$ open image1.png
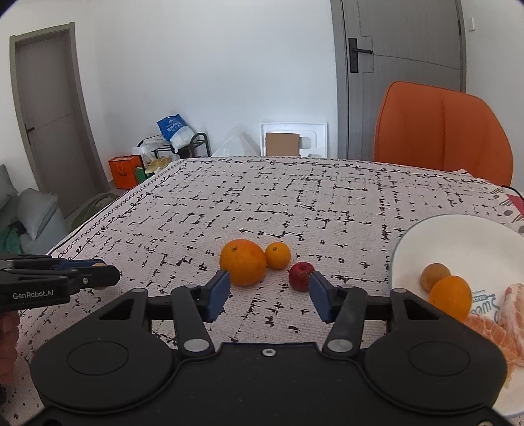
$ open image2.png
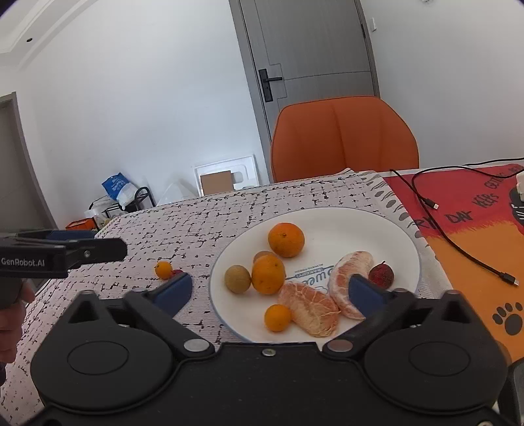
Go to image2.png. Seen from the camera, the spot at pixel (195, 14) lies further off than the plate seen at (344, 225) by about 95 centimetres.
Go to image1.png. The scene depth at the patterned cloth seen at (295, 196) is 33 centimetres.
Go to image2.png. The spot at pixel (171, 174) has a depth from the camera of 183 centimetres.
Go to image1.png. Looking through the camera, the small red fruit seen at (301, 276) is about 19 centimetres away.
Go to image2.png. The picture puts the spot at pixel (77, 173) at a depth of 185 centimetres.
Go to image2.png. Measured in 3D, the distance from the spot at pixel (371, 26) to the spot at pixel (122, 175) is 226 centimetres.
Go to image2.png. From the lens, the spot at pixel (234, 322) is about 19 centimetres away.
